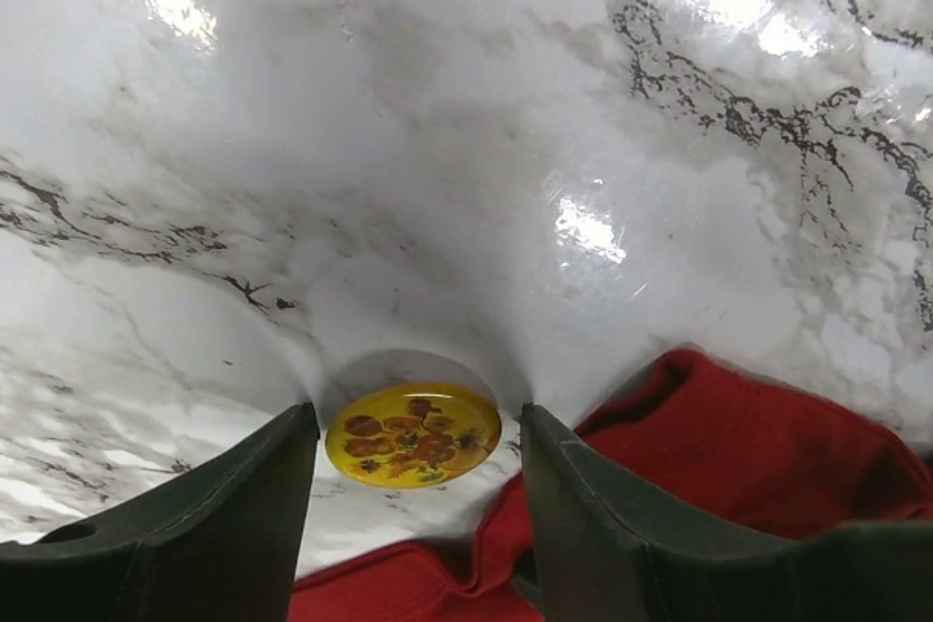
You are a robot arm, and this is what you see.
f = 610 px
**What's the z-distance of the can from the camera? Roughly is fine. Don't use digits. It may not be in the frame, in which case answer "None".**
None

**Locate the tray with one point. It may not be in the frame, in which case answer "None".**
None

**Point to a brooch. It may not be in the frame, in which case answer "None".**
(x=410, y=438)

